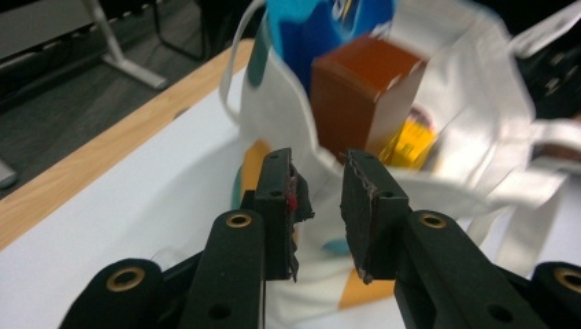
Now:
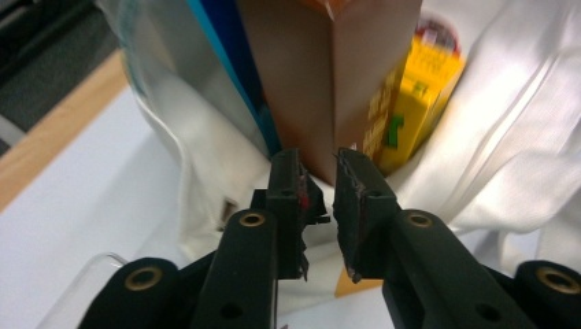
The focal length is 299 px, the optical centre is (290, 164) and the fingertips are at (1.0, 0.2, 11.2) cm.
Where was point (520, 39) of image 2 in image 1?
[473, 129]
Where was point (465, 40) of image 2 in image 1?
[434, 124]
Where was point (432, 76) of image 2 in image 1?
[415, 141]
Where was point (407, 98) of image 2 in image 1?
[399, 154]
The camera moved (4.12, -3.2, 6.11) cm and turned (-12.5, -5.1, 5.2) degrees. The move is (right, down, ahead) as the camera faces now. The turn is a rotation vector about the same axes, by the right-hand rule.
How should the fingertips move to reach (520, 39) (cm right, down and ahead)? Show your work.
In image 1: (473, 129)
Lens distortion: small
With the camera's turn undone = (473, 129) rotated by (12.5, 5.1, -5.2) degrees = (517, 35)
Disparity in y = 35 - 39 = -4 px, too small to triangulate
Depth by eye: about 23.7 cm
Right of the camera: about 18.4 cm
Down from the camera: about -10.1 cm
Offset = (right, down, depth) - fingertips = (18.4, -10.1, 23.7) - (1.0, 0.2, 11.2) = (17.4, -10.3, 12.5) cm
Is that point where the fingertips would close? no
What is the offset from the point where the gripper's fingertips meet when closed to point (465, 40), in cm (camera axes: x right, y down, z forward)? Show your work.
In image 1: (434, 124)
Lens distortion: small
With the camera's turn undone = (434, 124) rotated by (12.5, 5.1, -5.2) degrees = (471, 34)
Disparity in x = 471 - 465 = 6 px, too small to triangulate
Depth by eye: about 26.3 cm
Right of the camera: about 15.6 cm
Down from the camera: about -11.1 cm
Offset = (right, down, depth) - fingertips = (15.6, -11.1, 26.3) - (1.0, 0.2, 11.2) = (14.6, -11.3, 15.1) cm
Is that point where the fingertips would close? no
